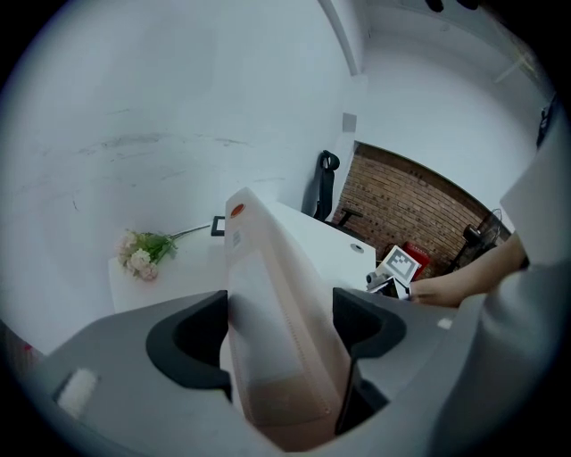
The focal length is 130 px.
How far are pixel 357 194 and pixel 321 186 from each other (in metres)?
0.89

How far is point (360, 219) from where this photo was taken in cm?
168.2

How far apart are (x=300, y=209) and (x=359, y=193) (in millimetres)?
978

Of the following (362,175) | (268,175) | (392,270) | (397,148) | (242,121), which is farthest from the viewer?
(362,175)

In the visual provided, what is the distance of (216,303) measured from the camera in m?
0.07

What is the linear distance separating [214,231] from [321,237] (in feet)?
1.38

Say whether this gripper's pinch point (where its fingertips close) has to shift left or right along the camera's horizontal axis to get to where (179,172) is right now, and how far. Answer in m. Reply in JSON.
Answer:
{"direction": "left", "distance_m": 0.302}

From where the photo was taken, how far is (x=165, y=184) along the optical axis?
294mm

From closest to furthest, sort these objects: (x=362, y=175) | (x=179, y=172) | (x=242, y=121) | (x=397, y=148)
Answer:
(x=179, y=172)
(x=242, y=121)
(x=397, y=148)
(x=362, y=175)

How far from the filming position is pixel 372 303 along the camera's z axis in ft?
0.18

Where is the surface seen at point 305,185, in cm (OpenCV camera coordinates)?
(19.0, -33.9, 106.9)

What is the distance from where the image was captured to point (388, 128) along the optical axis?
1.05 meters

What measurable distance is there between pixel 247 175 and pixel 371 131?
1555 millimetres

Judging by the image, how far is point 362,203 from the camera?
1.61 metres

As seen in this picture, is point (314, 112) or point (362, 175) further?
point (362, 175)

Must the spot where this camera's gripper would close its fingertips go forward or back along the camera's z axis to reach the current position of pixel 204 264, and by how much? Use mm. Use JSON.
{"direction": "forward", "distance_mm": 207}

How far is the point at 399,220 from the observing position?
1.40 meters

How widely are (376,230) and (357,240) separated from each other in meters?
1.34

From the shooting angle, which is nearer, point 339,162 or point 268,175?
point 268,175

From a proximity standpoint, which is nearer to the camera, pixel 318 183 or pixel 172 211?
pixel 172 211

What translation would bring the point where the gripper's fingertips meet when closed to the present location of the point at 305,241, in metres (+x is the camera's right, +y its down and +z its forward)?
(0.082, 0.006, 0.407)

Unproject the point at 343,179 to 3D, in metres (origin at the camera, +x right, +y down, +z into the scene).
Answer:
(0.797, -0.604, 1.603)

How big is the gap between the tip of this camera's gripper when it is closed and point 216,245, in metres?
0.35

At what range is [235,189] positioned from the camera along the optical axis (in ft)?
1.71

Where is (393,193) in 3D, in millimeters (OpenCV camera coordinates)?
(1358, -407, 1356)

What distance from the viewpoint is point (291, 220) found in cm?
63.7

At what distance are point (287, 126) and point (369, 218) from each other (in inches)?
62.22
